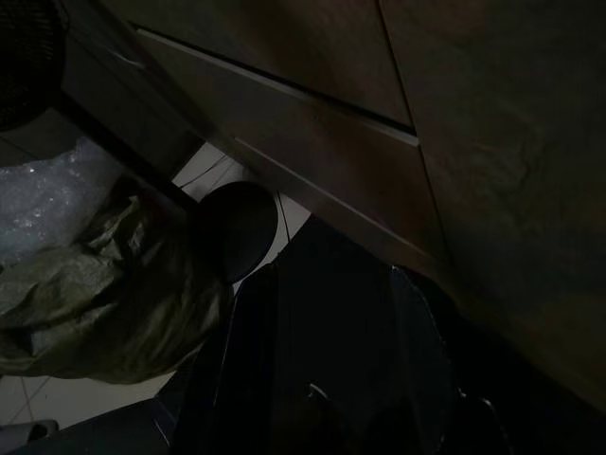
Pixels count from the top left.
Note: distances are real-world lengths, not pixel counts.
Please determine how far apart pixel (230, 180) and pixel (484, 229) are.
approximately 95.2 cm

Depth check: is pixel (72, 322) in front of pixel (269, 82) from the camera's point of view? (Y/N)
N

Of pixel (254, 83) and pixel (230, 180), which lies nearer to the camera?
pixel (254, 83)

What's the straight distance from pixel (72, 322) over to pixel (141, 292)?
approximately 13.7 cm

